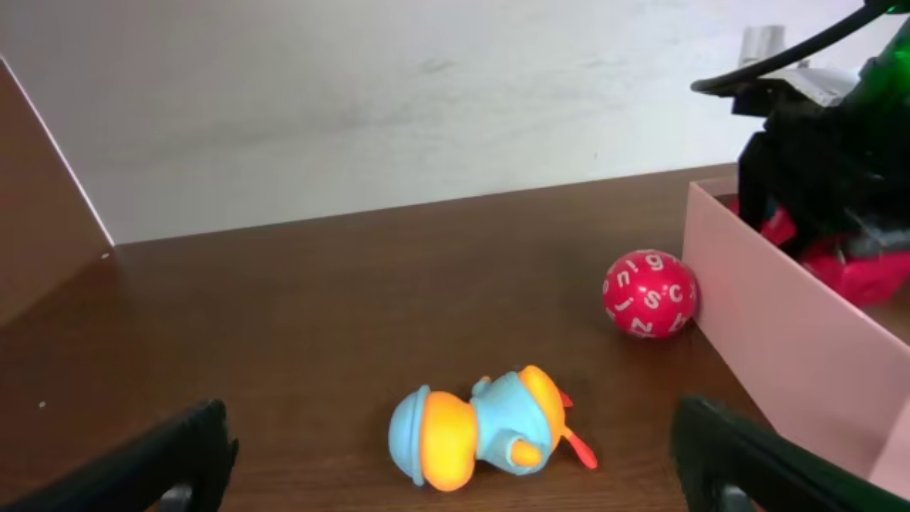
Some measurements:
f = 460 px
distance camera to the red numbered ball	12.5 inches
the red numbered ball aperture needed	2.5 inches
